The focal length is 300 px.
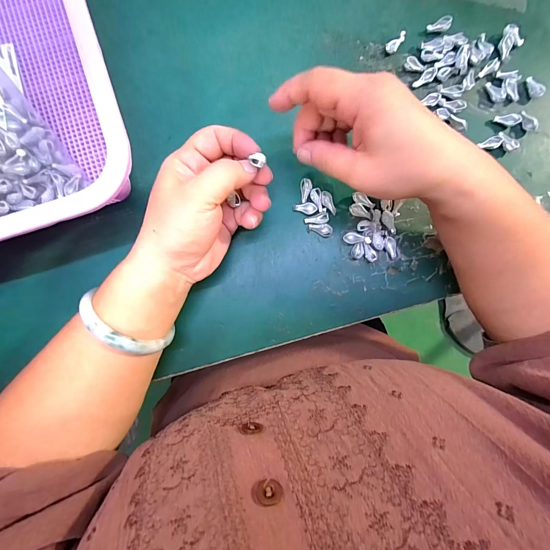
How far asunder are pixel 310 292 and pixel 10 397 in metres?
0.23

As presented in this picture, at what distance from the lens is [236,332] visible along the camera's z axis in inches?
10.40

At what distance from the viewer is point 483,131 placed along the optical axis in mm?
276

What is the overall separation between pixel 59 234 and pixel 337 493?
29.0cm

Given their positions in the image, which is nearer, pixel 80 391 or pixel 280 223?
pixel 80 391

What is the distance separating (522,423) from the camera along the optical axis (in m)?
0.17

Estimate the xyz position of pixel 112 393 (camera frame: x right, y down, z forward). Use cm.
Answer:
(-11.3, 8.2, 20.9)

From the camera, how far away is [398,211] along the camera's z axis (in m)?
0.27

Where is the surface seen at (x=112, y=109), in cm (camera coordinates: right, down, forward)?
(-10.2, -10.4, 19.0)

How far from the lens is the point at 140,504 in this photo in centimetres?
15.7

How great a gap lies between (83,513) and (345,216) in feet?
0.91

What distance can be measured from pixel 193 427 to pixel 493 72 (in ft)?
1.26

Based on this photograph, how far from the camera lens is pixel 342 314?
26.8cm

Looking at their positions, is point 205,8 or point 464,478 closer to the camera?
point 464,478

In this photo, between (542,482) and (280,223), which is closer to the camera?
(542,482)

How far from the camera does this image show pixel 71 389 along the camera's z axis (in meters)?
0.20

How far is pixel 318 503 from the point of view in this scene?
14.8cm

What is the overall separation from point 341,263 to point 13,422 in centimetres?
26.1

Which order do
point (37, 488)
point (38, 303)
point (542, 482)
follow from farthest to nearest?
point (38, 303) → point (37, 488) → point (542, 482)

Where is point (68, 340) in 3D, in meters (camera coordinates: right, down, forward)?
(-0.138, 0.044, 0.202)

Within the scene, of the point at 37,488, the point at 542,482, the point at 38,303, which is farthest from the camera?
the point at 38,303

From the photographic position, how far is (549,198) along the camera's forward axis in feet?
0.90

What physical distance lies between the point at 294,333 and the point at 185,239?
0.424ft
